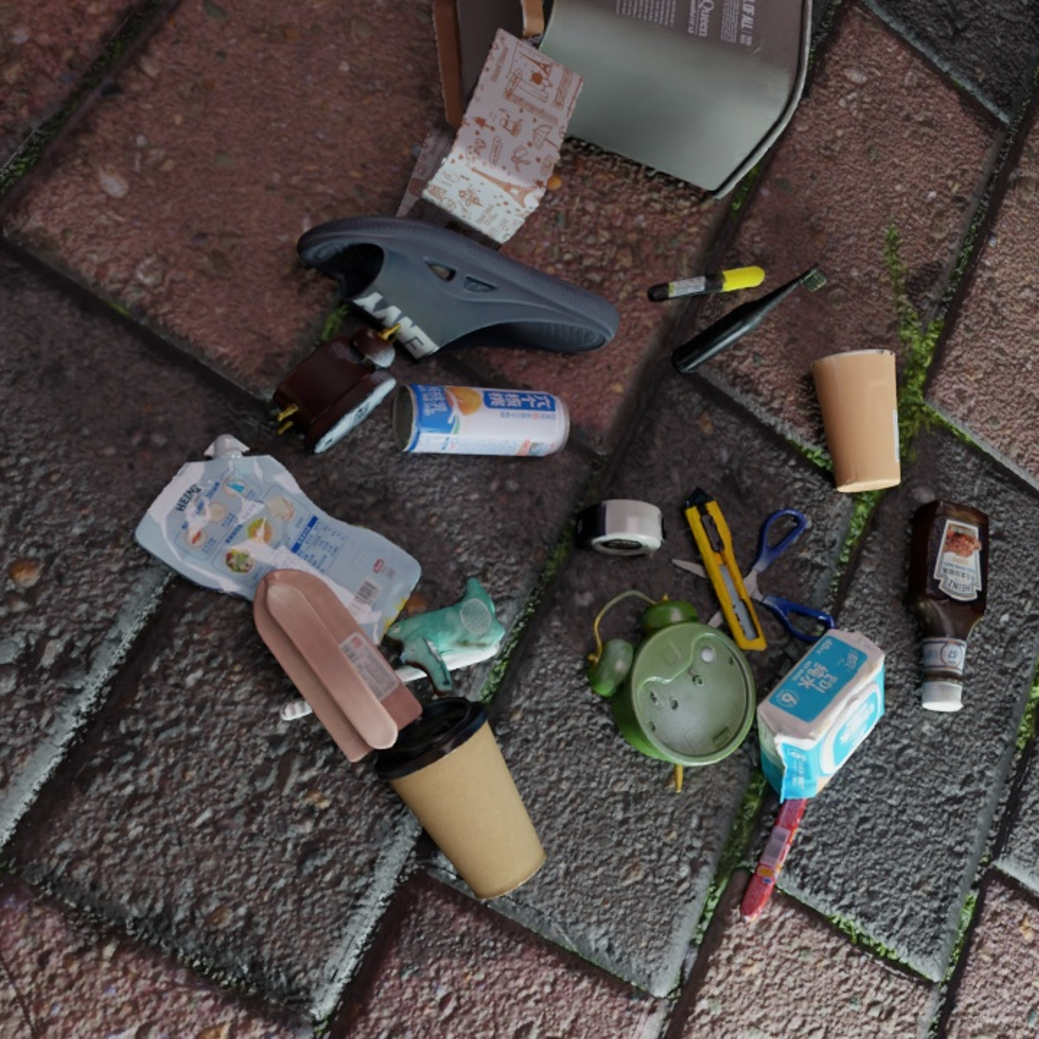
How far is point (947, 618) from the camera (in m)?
1.228
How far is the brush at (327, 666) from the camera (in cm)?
93.2
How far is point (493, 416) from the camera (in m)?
1.040
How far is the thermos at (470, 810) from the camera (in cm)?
97.7
